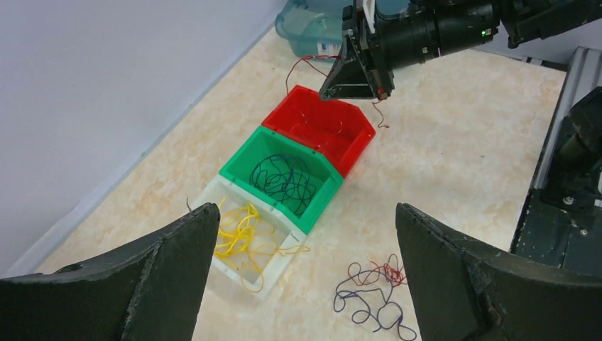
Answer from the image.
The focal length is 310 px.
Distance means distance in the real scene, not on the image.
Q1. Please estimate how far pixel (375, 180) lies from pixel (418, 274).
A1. about 18.1 inches

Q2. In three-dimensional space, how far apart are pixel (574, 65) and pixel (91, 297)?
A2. about 34.6 inches

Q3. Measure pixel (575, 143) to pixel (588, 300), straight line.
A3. about 23.2 inches

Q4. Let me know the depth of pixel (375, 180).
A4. about 22.5 inches

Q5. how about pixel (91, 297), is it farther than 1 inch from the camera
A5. yep

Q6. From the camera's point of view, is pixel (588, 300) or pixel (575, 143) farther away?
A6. pixel (575, 143)

